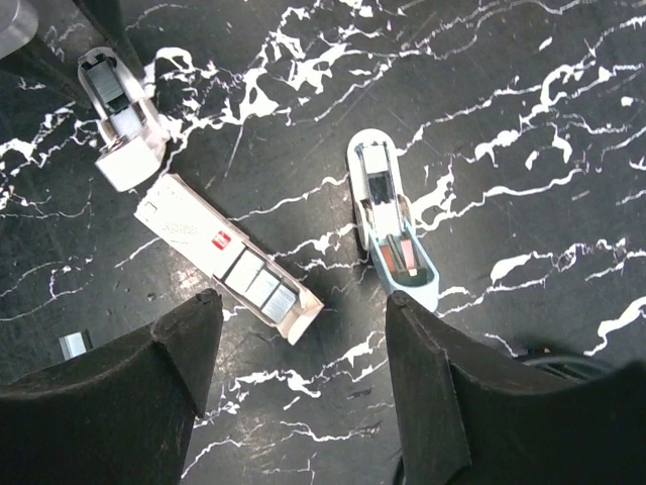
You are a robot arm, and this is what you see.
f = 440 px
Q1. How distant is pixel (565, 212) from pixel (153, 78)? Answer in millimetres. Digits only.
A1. 252

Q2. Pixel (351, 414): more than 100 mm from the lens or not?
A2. yep

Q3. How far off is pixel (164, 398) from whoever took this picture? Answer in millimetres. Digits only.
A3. 95

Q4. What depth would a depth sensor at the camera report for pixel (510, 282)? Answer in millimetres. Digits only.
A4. 256

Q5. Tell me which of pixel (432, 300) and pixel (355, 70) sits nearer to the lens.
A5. pixel (432, 300)

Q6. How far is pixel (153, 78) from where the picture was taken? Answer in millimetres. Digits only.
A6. 250

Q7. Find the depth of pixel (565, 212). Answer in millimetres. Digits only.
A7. 257

